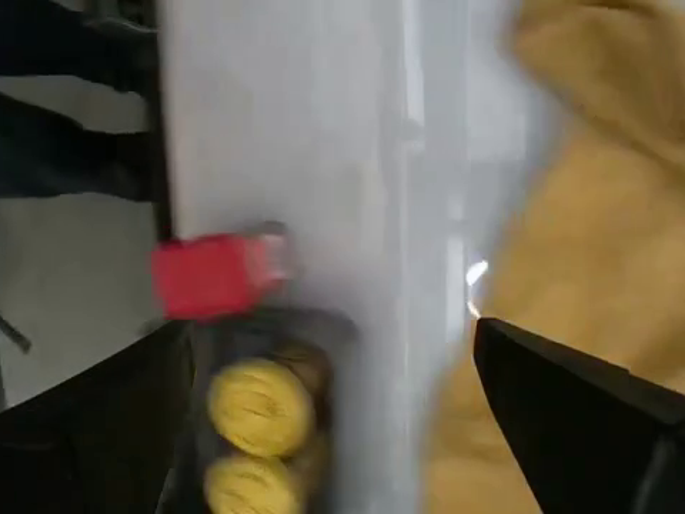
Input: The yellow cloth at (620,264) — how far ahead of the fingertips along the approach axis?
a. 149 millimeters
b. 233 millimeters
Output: a
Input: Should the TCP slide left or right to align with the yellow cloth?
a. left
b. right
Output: b
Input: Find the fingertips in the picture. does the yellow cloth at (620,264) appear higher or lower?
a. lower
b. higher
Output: b
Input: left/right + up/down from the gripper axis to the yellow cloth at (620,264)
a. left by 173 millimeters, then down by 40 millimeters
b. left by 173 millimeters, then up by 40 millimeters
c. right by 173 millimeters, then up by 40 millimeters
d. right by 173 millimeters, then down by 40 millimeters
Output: d
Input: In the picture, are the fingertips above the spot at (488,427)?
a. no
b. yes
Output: b
